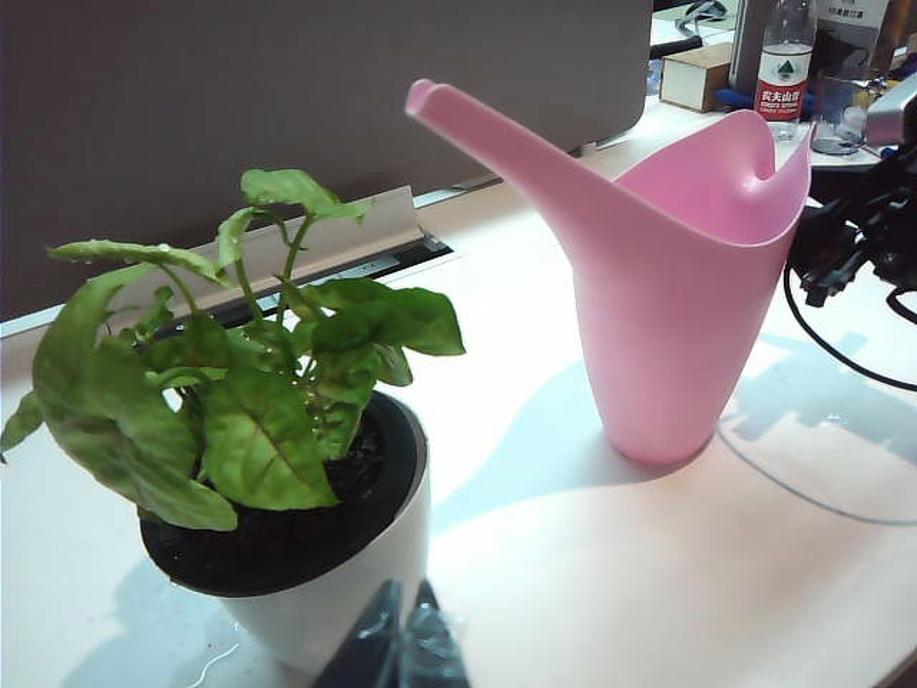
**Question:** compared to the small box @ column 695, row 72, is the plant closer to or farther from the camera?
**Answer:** closer

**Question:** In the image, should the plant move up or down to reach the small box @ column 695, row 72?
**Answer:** up

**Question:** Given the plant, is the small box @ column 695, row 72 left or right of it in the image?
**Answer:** right

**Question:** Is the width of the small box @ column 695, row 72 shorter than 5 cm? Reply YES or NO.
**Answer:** NO

